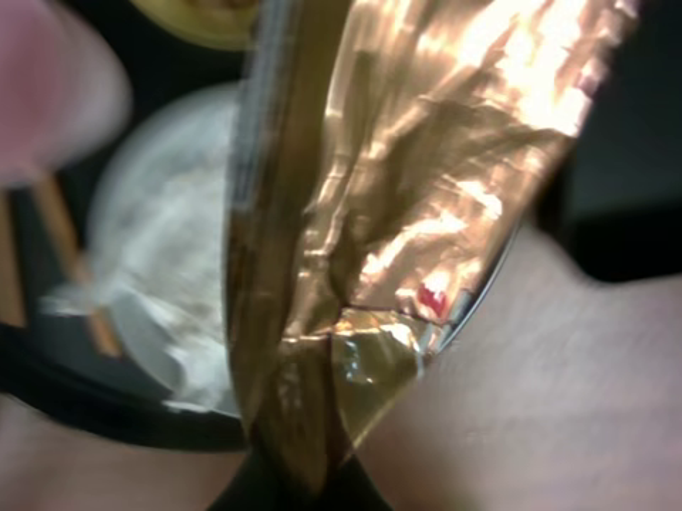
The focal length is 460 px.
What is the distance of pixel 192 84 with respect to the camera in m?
0.20

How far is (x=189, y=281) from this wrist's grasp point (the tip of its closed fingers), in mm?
158

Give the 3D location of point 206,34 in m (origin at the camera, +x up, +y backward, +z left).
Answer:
(0.097, -0.196, 0.059)

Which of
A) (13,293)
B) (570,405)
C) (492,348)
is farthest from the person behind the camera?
(570,405)

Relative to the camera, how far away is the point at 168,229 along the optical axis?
0.734 feet

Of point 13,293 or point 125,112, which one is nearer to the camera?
point 125,112

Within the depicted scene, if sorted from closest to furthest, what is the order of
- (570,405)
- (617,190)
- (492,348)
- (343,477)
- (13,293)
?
(343,477) < (13,293) < (617,190) < (492,348) < (570,405)

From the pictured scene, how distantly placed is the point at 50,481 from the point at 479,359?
28.5cm

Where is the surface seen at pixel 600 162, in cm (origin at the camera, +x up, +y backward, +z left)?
(4.7, -24.3, -13.0)

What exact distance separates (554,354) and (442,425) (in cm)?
8.1

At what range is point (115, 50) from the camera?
194mm

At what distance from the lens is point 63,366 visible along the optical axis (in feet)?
0.81

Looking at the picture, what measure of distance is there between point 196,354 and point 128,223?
3.14 inches

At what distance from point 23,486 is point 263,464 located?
1.039 ft

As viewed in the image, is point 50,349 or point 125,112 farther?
point 50,349

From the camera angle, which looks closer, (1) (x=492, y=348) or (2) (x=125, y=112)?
(2) (x=125, y=112)

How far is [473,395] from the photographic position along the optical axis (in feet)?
0.97

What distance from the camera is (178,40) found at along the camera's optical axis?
0.20 m

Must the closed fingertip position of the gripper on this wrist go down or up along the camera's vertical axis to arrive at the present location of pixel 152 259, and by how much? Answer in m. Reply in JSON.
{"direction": "up", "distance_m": 0.033}

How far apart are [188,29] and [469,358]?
0.764 ft

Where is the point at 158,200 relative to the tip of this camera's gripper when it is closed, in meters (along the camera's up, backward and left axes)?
(0.061, -0.124, 0.081)

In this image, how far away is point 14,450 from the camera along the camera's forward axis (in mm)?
270

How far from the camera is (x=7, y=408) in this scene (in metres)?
0.26

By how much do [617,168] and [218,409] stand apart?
250mm

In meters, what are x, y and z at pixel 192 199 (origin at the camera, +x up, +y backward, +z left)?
(0.027, -0.220, 0.073)

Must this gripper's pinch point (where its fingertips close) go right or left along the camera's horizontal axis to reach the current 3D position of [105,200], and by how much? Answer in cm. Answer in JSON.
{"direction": "left", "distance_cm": 10.6}

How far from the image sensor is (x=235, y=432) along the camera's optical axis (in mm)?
274
